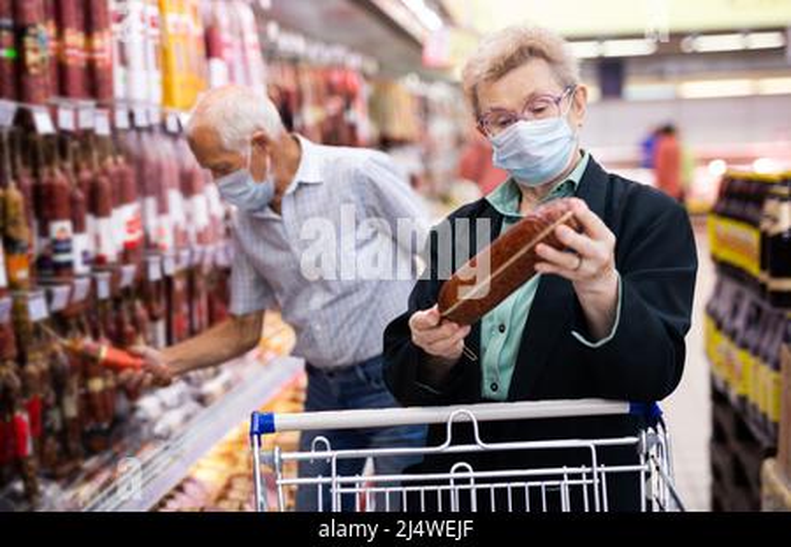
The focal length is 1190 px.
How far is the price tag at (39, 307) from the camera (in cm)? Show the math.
Edge pixels: (34, 290), (40, 321)
True size ≈ 7.8 cm
Size in pixels = √((40 − 34)² + (321 − 290)²) = 32 px
Depth = focal length × true size ÷ size in pixels = 1190 × 7.8 ÷ 32 = 290.1 cm
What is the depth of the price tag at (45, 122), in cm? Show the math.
Edge pixels: (39, 105), (47, 134)
True size ≈ 7.3 cm
Size in pixels = √((47 − 39)² + (134 − 105)²) = 30 px
Depth = focal length × true size ÷ size in pixels = 1190 × 7.3 ÷ 30 = 289.6 cm
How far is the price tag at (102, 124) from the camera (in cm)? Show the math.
Edge pixels: (103, 108), (102, 136)
True size ≈ 7.5 cm
Size in pixels = √((103 − 102)² + (136 − 108)²) = 28 px
Depth = focal length × true size ÷ size in pixels = 1190 × 7.5 ÷ 28 = 318.8 cm
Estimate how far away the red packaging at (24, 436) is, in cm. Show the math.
Edge pixels: (20, 409), (25, 457)
True size ≈ 11.9 cm
Size in pixels = √((25 − 20)² + (457 − 409)²) = 48 px
Depth = focal length × true size ÷ size in pixels = 1190 × 11.9 ÷ 48 = 295.0 cm
